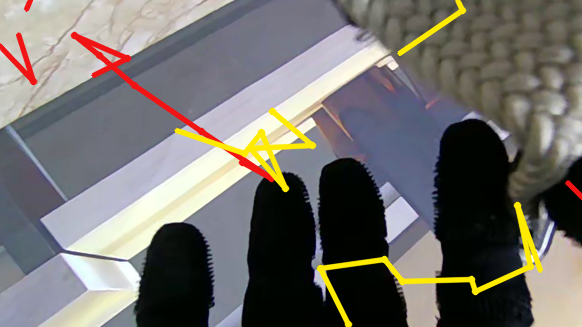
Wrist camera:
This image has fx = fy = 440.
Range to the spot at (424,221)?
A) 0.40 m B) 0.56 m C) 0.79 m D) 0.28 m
A
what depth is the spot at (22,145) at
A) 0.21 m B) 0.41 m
B
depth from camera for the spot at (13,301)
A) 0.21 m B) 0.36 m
B
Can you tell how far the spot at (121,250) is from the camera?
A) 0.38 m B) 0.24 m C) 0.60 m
A
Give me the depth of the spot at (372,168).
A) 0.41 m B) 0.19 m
A
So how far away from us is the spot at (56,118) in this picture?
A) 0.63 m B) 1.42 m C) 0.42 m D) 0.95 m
C
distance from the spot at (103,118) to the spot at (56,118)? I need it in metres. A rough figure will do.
0.04 m
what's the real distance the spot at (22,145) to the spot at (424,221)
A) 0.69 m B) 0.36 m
B
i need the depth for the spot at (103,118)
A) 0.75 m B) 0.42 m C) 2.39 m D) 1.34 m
B
